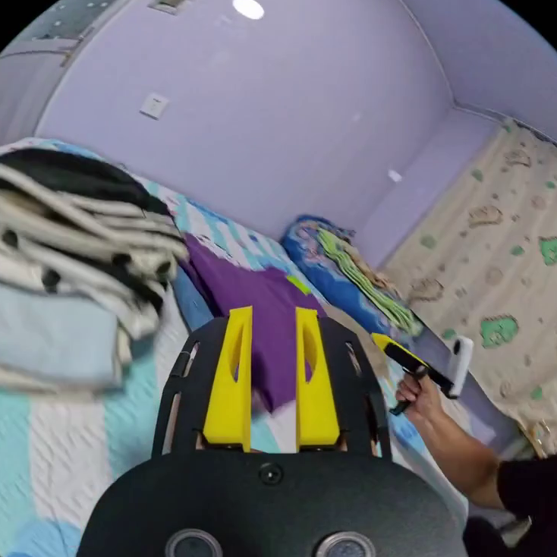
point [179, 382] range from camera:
7.2 centimeters
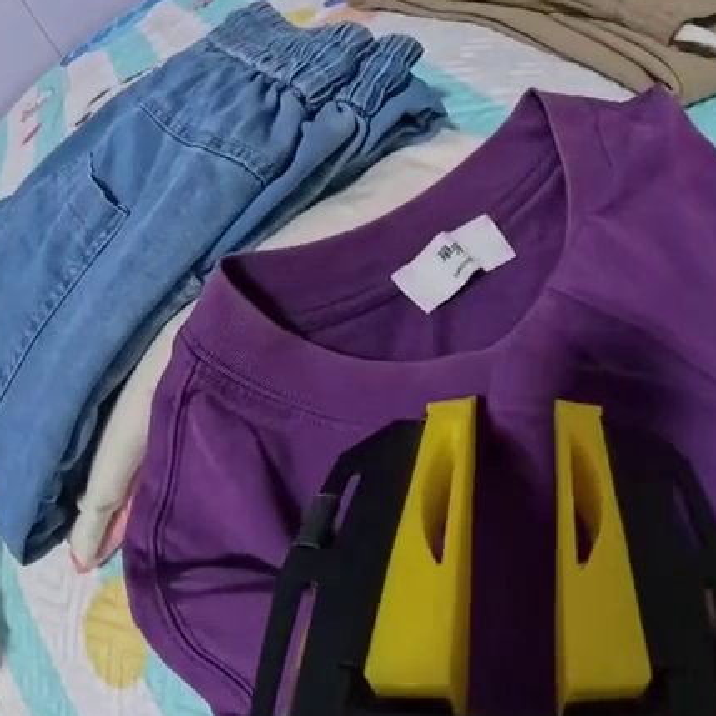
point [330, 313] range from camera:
19.3 centimeters
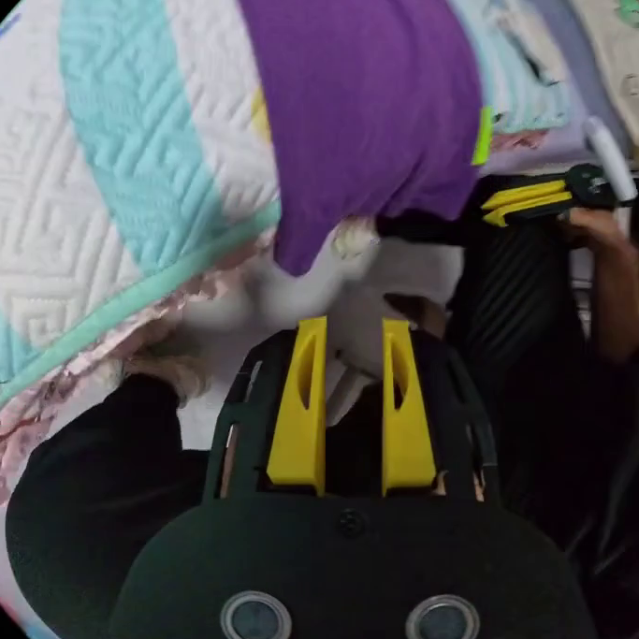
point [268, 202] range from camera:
18.1 centimeters
